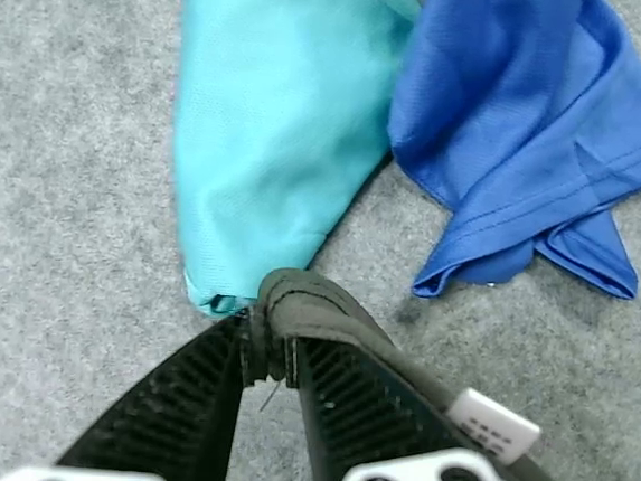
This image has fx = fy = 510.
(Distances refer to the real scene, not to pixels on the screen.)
The spot at pixel (105, 222) and the spot at pixel (478, 275) are 16.4 centimetres apart.
The range from the camera to the spot at pixel (473, 219) is 20.7 centimetres.
The z-distance from the camera to the spot at pixel (105, 222) is 22.5 centimetres.
The spot at pixel (198, 270) appears at a camera distance of 20.2 centimetres.
Measured point to point, the spot at pixel (132, 118) and the spot at pixel (632, 199) are 23.0 centimetres apart.
